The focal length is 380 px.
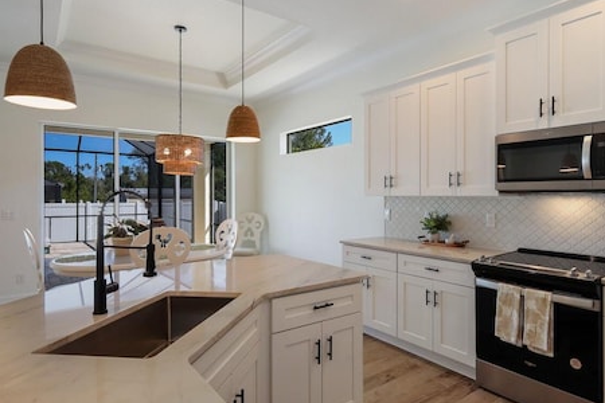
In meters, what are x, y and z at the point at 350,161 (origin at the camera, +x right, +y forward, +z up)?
(0.59, 4.53, 0.48)

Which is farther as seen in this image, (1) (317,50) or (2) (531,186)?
(1) (317,50)

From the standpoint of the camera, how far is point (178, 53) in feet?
15.6

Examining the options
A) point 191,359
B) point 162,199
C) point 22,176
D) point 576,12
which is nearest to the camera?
point 191,359

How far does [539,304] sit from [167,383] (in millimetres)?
2162

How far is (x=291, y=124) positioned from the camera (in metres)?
5.65

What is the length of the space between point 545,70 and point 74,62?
15.9 feet

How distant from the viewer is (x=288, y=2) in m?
3.08

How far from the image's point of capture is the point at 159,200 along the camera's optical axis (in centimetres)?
604

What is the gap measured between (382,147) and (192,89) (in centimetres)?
321

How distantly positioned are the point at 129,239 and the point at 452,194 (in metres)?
2.83

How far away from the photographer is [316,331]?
2.02m

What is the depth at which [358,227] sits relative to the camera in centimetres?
447

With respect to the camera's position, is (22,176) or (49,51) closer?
(49,51)

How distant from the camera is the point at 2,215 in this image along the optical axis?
15.7 ft

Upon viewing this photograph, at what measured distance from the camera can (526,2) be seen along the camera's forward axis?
2.86 metres

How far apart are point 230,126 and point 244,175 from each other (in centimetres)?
358

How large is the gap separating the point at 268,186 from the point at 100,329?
4.87m

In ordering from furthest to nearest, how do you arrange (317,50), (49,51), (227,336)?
1. (317,50)
2. (49,51)
3. (227,336)

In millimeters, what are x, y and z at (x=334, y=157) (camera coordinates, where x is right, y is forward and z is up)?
(417, 4804, 558)

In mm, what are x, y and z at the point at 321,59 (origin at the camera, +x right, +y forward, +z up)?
(239, 4356, 1634)

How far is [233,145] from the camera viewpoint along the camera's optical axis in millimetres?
6464
